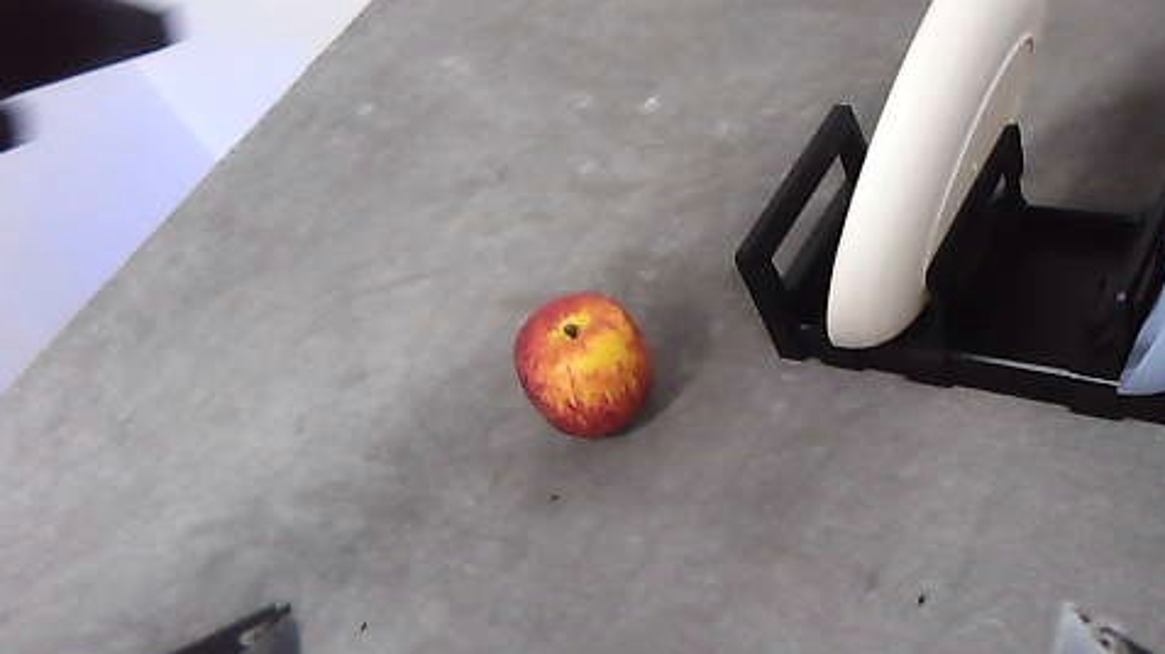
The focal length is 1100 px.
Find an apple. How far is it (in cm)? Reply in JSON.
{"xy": [582, 359], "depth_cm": 56.6}
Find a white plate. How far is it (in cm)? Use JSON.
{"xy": [941, 135], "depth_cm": 42.3}
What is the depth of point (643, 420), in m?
0.608
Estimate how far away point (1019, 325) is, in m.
0.544
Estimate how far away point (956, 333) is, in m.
0.548
